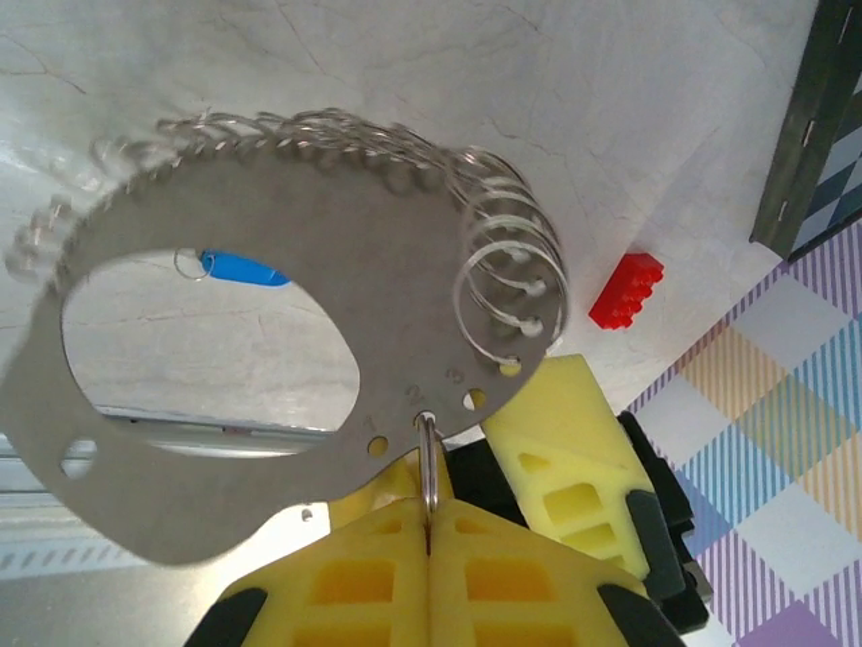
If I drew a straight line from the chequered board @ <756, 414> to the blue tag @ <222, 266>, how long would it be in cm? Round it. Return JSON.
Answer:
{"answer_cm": 64}
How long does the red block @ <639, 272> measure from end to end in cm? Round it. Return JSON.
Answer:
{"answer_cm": 7}
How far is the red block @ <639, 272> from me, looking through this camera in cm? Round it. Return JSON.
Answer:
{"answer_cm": 41}
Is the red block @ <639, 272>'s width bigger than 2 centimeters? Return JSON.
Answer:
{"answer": true}
